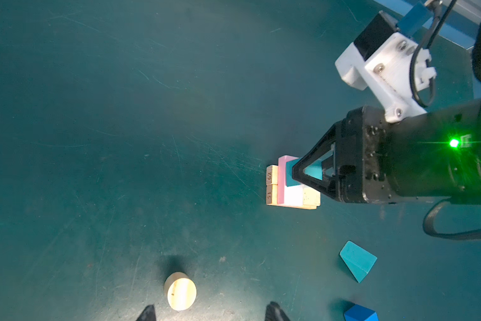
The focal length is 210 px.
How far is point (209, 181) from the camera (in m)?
0.268
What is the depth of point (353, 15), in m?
0.386
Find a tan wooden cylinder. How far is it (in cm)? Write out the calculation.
Position in the image: (181, 290)
Opposite edges: (166, 296), (195, 284)
Apparent size = √((195 − 166)² + (296 − 284)²) = 31 px
Physical size ≈ 3.0 cm
Distance = focal length × physical size ÷ apparent size = 210 × 3.0 ÷ 31 = 20.3 cm
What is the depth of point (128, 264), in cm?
23.0
